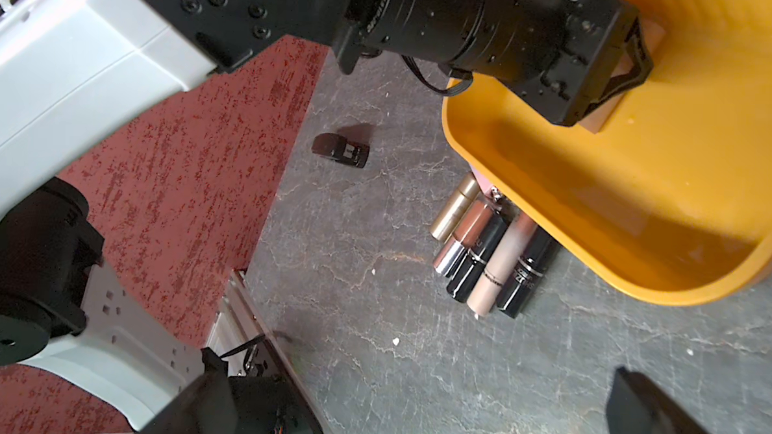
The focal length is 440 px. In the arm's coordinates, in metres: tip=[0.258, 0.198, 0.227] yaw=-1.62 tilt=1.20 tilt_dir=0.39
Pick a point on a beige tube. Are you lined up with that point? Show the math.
Beige tube: pixel (498, 270)
Where the gripper would land, going straight down: (738, 421)
Gap right in the picture ≈ -0.126 m
Gap up in the picture ≈ 0.096 m
Picture right, in the arm's axes = (cos(yaw), sin(yaw)) = (cos(-1.62), sin(-1.62)) = (-0.049, -0.999)
Picture up, in the arm's axes = (-sin(yaw), cos(yaw)) = (0.999, -0.049)
Move = gap right · picture right + gap up · picture up = -0.126 · (-0.049, -0.999) + 0.096 · (0.999, -0.049) = (0.102, 0.121) m
Target = tip + move = (0.258, 0.198) + (0.102, 0.121) = (0.360, 0.319) m
Length of the move = √(0.102² + 0.121²) = 0.158 m
Lined up (within 0.02 m)? 0.158 ≥ 0.02, so no
